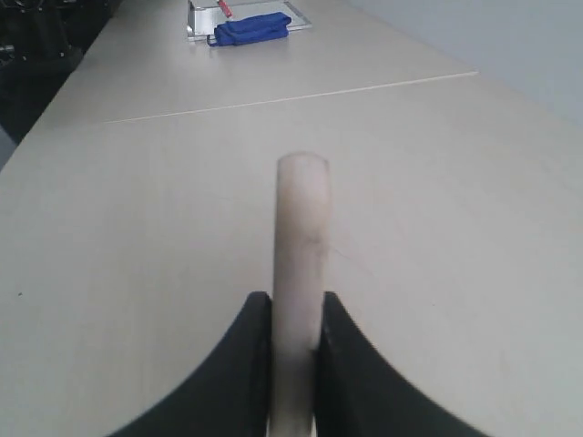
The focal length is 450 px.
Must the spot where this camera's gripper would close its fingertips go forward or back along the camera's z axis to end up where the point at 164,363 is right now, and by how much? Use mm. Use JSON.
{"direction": "forward", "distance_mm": 180}

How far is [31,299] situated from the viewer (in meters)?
0.36

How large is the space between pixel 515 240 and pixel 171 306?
0.934ft

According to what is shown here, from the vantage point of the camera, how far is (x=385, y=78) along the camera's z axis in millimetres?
722

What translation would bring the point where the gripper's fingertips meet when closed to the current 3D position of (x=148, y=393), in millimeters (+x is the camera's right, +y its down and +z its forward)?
(-90, 87, 162)

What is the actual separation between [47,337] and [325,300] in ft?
0.96

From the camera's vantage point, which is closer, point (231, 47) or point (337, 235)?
point (337, 235)

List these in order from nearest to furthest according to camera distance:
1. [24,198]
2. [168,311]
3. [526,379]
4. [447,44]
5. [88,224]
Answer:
[526,379] → [168,311] → [88,224] → [24,198] → [447,44]

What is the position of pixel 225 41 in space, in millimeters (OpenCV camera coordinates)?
(-138, -342, 965)

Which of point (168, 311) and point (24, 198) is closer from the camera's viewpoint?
point (168, 311)

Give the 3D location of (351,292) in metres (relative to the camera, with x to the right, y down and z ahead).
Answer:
(0.047, 0.070, 0.343)

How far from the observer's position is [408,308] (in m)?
0.33

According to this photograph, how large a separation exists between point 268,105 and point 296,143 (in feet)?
0.45

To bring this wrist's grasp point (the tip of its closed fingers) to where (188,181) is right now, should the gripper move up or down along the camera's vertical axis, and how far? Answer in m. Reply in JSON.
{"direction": "up", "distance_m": 0.055}

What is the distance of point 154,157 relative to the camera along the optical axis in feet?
1.81

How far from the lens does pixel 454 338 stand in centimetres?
30.3

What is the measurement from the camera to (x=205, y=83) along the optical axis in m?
0.77

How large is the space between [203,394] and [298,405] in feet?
0.10

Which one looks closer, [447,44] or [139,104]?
[139,104]

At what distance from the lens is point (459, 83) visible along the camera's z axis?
683 mm

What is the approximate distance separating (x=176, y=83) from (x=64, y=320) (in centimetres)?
52.7

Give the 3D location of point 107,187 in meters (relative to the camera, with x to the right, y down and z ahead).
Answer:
(-0.201, -0.015, 0.498)

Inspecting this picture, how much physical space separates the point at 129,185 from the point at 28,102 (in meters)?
0.66

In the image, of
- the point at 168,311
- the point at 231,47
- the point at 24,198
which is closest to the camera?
the point at 168,311

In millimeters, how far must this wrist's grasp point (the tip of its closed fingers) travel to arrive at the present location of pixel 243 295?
233

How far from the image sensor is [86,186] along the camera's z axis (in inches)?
19.82

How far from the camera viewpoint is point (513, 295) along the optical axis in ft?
1.08
